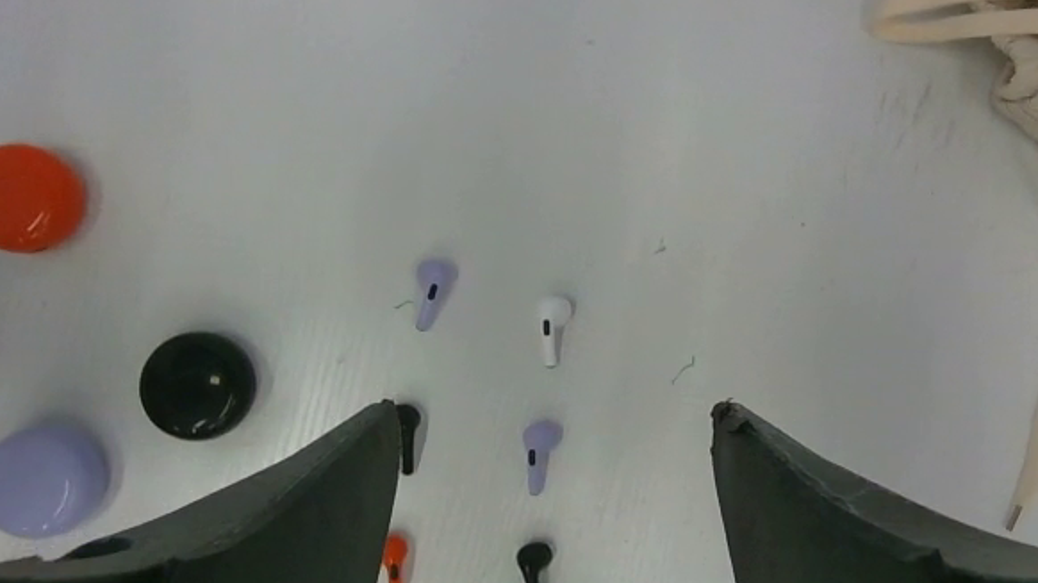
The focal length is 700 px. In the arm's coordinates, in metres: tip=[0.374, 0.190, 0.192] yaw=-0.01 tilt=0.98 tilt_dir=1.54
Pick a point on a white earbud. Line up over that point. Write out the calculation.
White earbud: pixel (553, 307)
Going straight down, the gripper lands at: (544, 409)
Offset right in the picture ≈ 0.004 m
Offset up in the picture ≈ 0.048 m
Picture right, in the arm's axes = (cos(yaw), sin(yaw)) = (cos(-0.01), sin(-0.01)) = (1.000, -0.010)
Picture up, in the arm's axes = (-sin(yaw), cos(yaw)) = (0.010, 1.000)
Move = offset right · picture right + offset up · picture up = 0.004 · (1.000, -0.010) + 0.048 · (0.010, 1.000) = (0.004, 0.048) m
New position = tip + move = (0.374, 0.190) + (0.004, 0.048) = (0.378, 0.238) m
Length of the move = √(0.004² + 0.048²) = 0.048 m
Lined up before the move (within 0.02 m)? 0.048 ≥ 0.02, so no
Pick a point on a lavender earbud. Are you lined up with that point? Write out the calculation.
Lavender earbud: pixel (541, 437)
Going straight down, the gripper lands at: (544, 409)
Offset right in the picture ≈ -0.002 m
Offset up in the picture ≈ -0.013 m
Picture right, in the arm's axes = (cos(yaw), sin(yaw)) = (cos(-0.01), sin(-0.01)) = (1.000, -0.010)
Picture up, in the arm's axes = (-sin(yaw), cos(yaw)) = (0.010, 1.000)
Move = offset right · picture right + offset up · picture up = -0.002 · (1.000, -0.010) + (-0.013) · (0.010, 1.000) = (-0.002, -0.013) m
New position = tip + move = (0.374, 0.190) + (-0.002, -0.013) = (0.372, 0.177) m
Length of the move = √((-0.002)² + (-0.013)²) = 0.013 m
Lined up (within 0.02 m)? 0.013 < 0.02, so yes
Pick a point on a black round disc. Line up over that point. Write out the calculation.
Black round disc: pixel (197, 380)
Going straight down, the gripper lands at: (544, 409)
Offset right in the picture ≈ -0.152 m
Offset up in the picture ≈ 0.012 m
Picture right, in the arm's axes = (cos(yaw), sin(yaw)) = (cos(-0.01), sin(-0.01)) = (1.000, -0.010)
Picture up, in the arm's axes = (-sin(yaw), cos(yaw)) = (0.010, 1.000)
Move = offset right · picture right + offset up · picture up = -0.152 · (1.000, -0.010) + 0.012 · (0.010, 1.000) = (-0.152, 0.014) m
New position = tip + move = (0.374, 0.190) + (-0.152, 0.014) = (0.222, 0.204) m
Length of the move = √((-0.152)² + 0.014²) = 0.153 m
Lined up before the move (within 0.02 m)? 0.153 ≥ 0.02, so no
